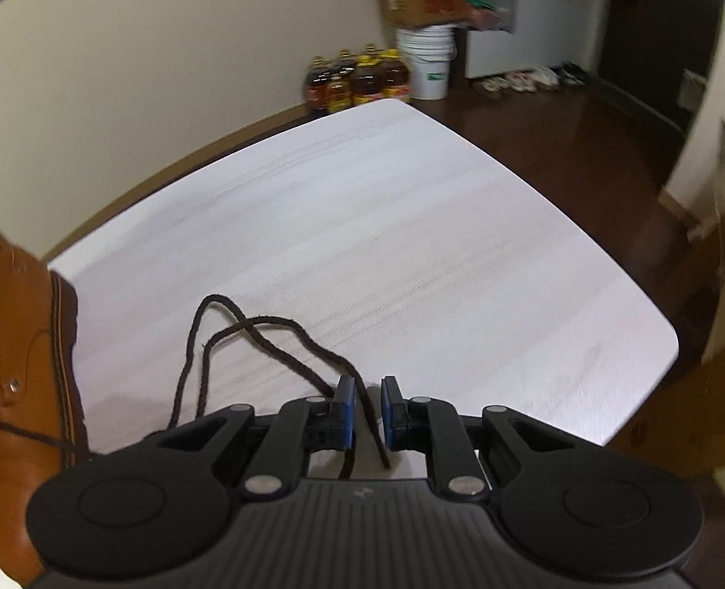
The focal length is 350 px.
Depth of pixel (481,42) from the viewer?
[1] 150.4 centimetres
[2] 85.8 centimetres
1
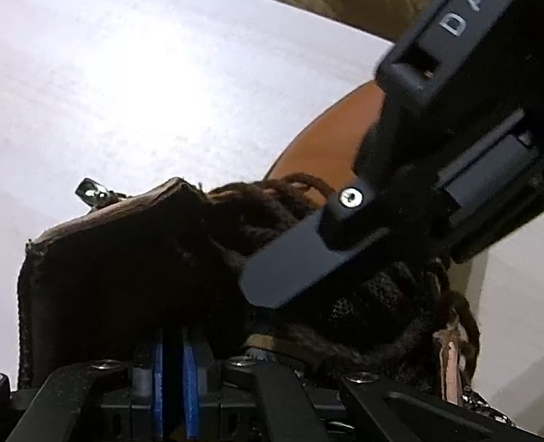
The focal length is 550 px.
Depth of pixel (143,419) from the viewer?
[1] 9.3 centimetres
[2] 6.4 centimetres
1
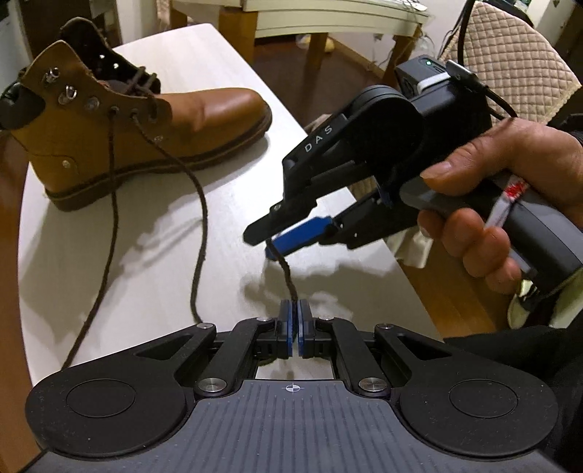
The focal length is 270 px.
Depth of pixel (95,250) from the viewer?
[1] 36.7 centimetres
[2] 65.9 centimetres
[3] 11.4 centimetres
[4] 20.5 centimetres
4
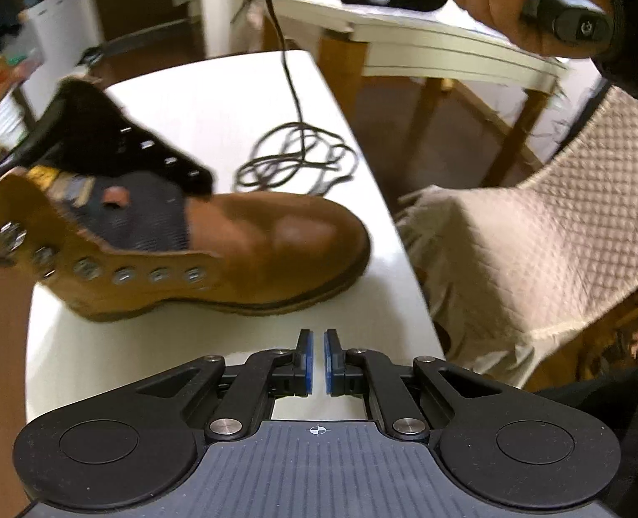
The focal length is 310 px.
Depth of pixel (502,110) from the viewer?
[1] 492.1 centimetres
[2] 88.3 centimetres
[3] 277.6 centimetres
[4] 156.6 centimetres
4
